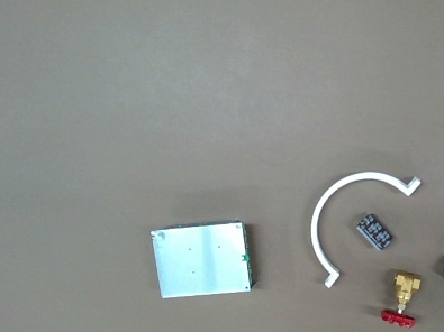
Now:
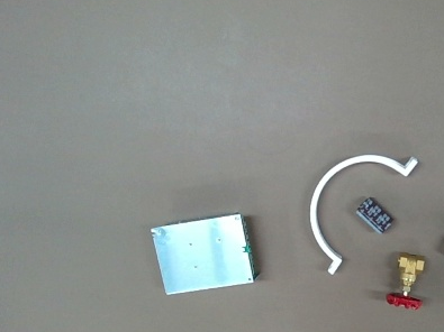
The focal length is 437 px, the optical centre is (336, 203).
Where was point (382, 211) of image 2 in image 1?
[383, 228]
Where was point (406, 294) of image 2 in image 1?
[400, 312]
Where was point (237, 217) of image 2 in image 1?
[238, 225]
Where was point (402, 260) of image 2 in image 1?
[399, 278]
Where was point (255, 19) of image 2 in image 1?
[269, 31]
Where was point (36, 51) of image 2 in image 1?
[47, 46]
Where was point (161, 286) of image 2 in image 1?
[157, 289]
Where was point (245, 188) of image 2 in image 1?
[248, 197]
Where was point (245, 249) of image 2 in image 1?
[244, 258]
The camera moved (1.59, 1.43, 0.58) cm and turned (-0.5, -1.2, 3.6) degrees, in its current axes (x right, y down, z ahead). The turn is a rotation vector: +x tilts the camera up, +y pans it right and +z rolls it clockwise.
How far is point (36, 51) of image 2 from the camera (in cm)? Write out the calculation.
In image 1: (47, 46)
Lens distortion: small
With the camera's turn undone = (47, 46) rotated by (0.5, 1.2, -3.6) degrees = (50, 62)
Disparity in x = 50 - 36 = 14 px
Pixels from centre = 50 - 336 = -286 px
Depth = (focal length * move right - pixels from centre * move ahead) / disparity = (437 * 1.59 - (-286) * 0.58) / 14 = (694.83 - (-165.88)) / 14 = 860.71 / 14 = 61.5 cm
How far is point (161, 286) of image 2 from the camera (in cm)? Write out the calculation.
In image 1: (157, 289)
Lens distortion: small
With the camera's turn undone = (157, 289) rotated by (0.5, 1.2, -3.6) degrees = (173, 295)
Disparity in x = 173 - 161 = 12 px
Pixels from centre = 173 - 336 = -163 px
Depth = (focal length * move right - pixels from centre * move ahead) / disparity = (437 * 1.59 - (-163) * 0.58) / 12 = (694.83 - (-94.54)) / 12 = 789.37 / 12 = 65.8 cm
